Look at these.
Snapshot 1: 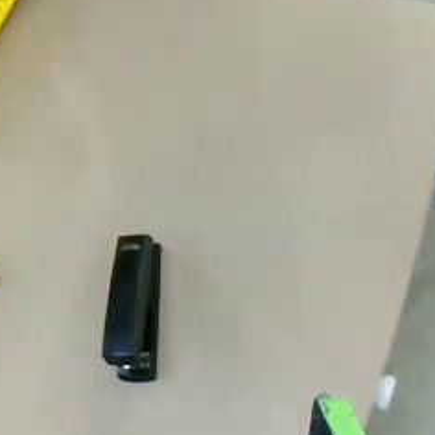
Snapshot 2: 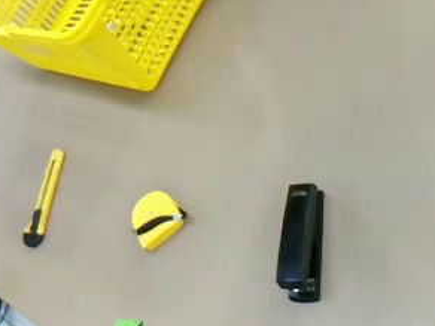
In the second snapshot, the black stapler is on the right.
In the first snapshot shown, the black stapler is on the left.
